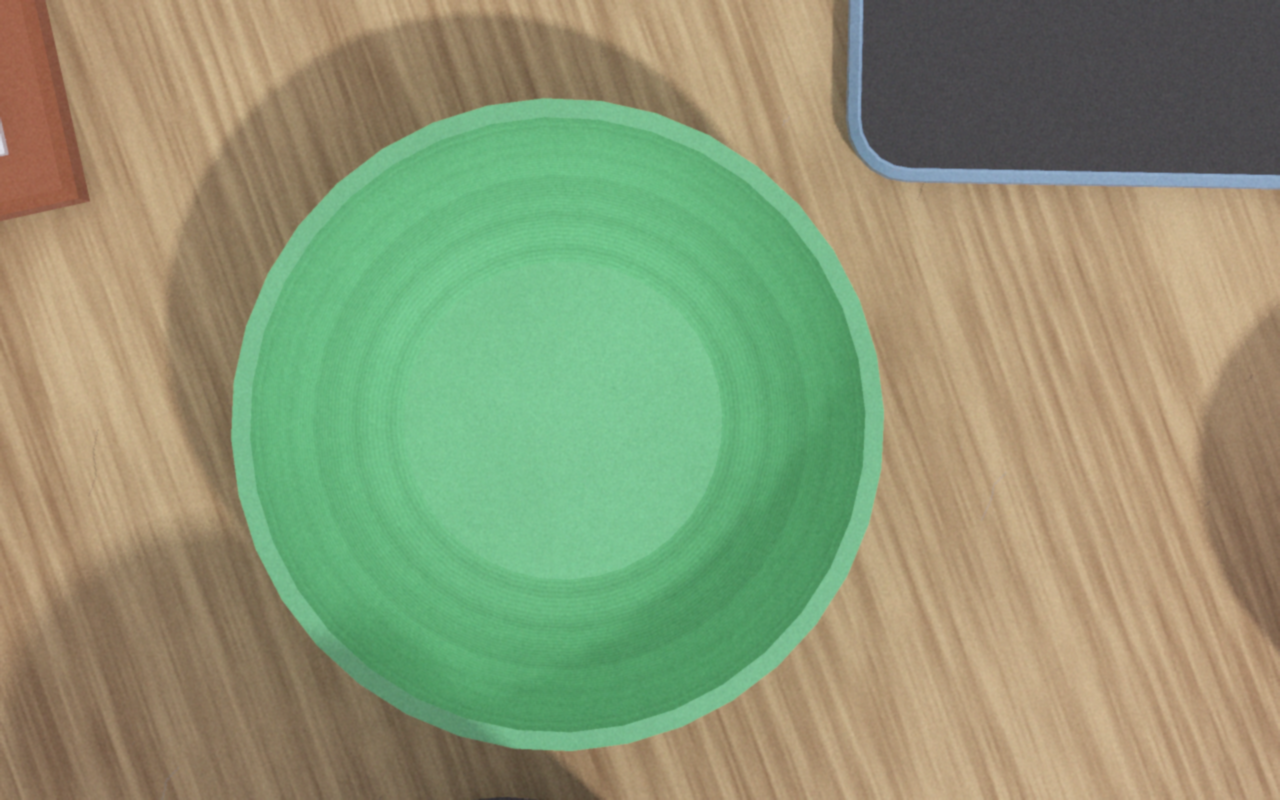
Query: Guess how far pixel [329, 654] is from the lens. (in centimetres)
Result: 44.2
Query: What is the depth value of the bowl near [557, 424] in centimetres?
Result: 47.3
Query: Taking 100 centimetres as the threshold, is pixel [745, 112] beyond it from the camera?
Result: no
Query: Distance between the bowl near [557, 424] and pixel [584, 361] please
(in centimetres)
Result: 1.2
